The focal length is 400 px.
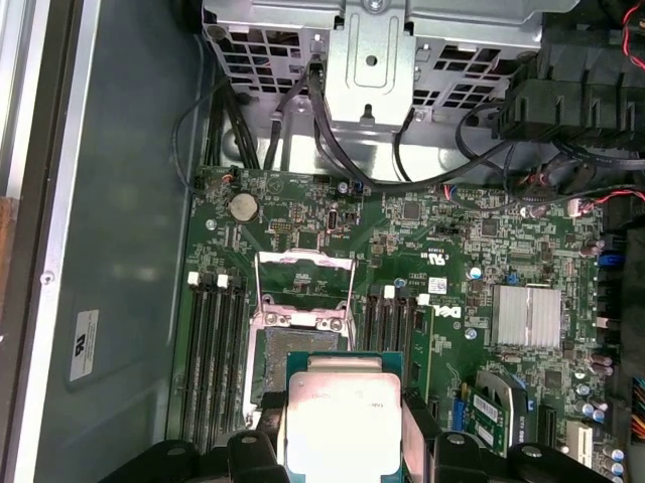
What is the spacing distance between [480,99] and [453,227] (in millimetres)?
95

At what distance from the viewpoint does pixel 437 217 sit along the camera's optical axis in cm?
29.5

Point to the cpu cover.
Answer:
(306,258)

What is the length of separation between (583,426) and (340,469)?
217mm

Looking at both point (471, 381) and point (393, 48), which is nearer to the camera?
point (393, 48)

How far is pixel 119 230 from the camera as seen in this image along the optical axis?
198 mm

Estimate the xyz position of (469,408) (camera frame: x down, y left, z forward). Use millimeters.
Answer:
(108, -98, 263)

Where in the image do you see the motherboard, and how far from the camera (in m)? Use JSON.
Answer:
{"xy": [442, 242], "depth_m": 0.293}

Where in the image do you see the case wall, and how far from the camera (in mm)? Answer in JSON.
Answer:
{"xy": [121, 252], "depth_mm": 203}

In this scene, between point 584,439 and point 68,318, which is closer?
point 68,318

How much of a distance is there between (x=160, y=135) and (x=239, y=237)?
89 millimetres

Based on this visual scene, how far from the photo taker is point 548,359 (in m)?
0.284

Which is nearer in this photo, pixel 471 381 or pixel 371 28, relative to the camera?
pixel 371 28

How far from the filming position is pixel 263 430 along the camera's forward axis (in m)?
0.118

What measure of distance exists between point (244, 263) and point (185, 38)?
0.157m

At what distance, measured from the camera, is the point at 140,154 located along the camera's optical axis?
213 millimetres

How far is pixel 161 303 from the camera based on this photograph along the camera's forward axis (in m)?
0.263

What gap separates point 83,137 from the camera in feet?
0.489

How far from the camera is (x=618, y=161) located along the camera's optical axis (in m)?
0.217

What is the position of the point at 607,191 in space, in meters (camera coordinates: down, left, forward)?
(-0.040, -0.210, 0.290)
